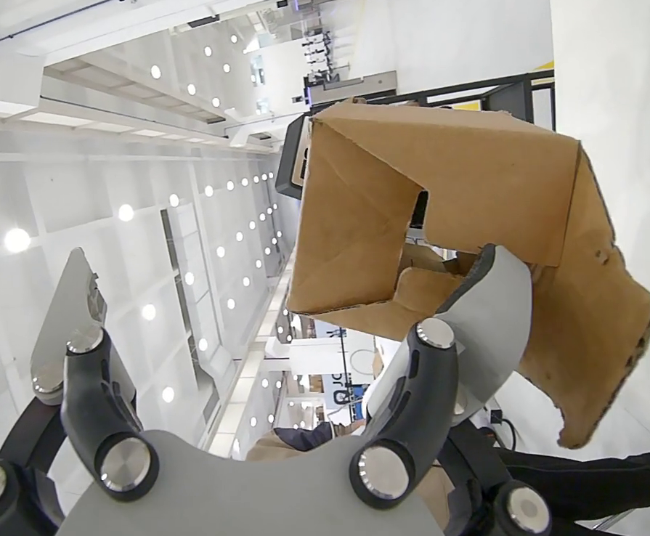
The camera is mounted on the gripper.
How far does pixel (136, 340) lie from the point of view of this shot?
408.0 cm.

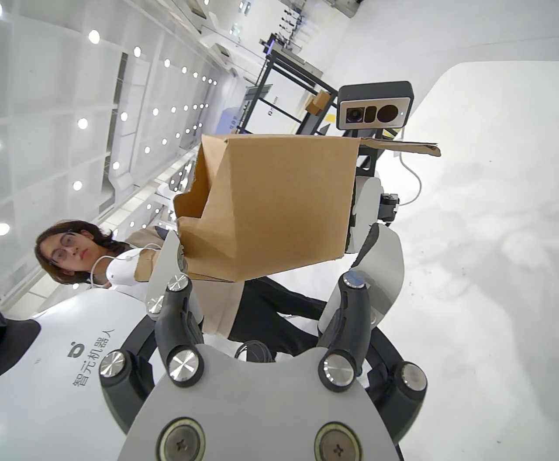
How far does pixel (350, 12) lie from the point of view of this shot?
337.0 cm.

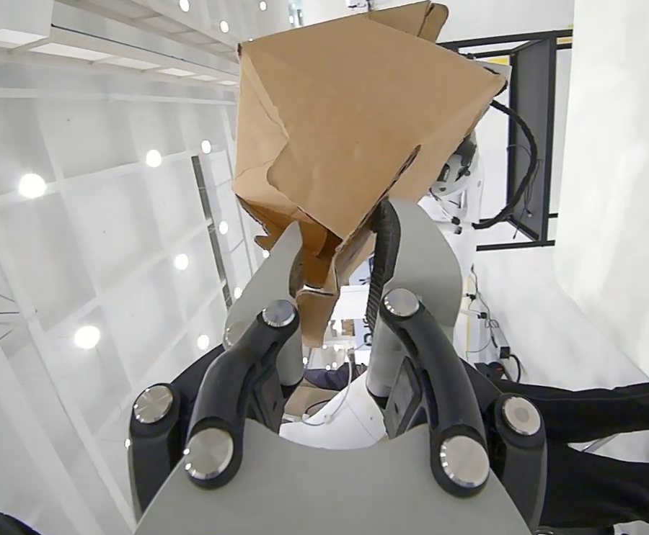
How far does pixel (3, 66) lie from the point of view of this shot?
274.6 cm.

